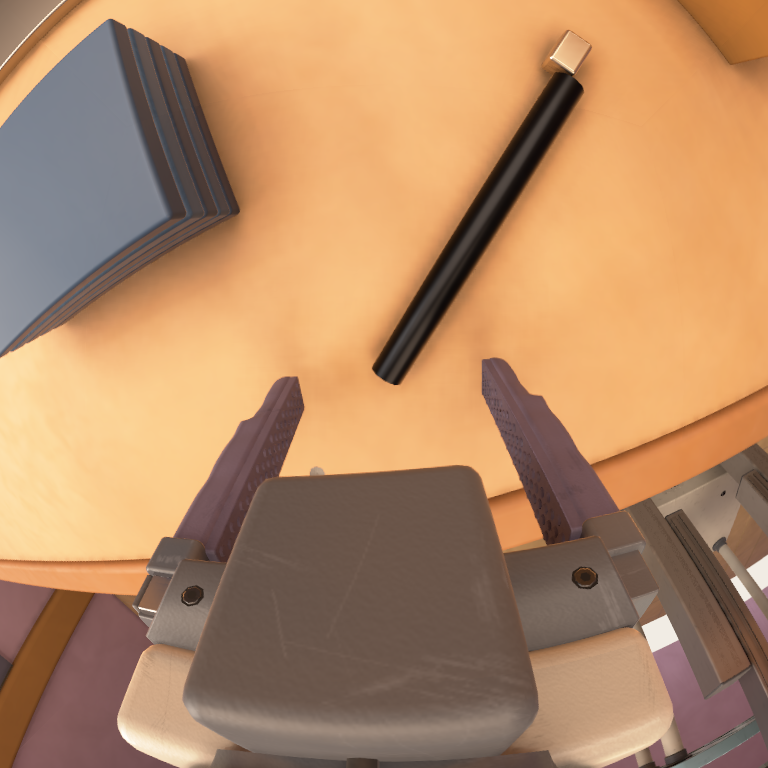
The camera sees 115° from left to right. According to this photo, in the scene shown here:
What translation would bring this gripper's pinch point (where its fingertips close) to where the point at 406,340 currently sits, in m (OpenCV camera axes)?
(0.007, -0.019, -0.007)

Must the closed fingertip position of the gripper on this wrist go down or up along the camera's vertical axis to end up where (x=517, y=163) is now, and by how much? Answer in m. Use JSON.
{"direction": "up", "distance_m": 0.087}

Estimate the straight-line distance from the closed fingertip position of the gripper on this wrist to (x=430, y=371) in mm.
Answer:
26

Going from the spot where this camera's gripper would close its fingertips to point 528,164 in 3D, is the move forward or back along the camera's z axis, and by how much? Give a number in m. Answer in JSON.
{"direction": "back", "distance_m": 0.041}

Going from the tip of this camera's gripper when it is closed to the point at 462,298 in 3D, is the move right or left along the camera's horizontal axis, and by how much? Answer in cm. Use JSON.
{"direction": "right", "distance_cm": 3.3}

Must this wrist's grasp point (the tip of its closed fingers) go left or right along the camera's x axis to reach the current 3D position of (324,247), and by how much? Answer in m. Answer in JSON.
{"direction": "left", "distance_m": 0.029}

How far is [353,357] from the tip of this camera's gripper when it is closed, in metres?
0.025

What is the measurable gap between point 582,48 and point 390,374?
17.4cm

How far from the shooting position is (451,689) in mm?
23

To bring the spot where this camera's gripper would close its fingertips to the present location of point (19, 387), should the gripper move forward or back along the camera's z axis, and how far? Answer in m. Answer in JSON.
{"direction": "forward", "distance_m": 0.026}

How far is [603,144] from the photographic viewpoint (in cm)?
13.2

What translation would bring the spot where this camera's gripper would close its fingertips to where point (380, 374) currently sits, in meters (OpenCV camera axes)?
(-0.005, -0.004, 0.001)

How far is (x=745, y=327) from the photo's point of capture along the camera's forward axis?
0.166 m

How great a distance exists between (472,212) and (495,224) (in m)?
0.010

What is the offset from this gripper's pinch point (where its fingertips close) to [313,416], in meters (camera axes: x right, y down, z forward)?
(-0.040, 0.017, 0.028)

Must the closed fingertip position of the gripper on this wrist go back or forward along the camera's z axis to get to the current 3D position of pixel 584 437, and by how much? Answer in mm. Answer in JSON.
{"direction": "forward", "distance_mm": 32}

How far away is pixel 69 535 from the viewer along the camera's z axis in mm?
266

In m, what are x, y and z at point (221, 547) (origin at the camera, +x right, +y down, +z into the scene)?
(-0.039, 0.039, 0.080)

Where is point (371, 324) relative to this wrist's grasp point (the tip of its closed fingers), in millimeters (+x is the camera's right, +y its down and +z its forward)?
(-9, -28, 6)
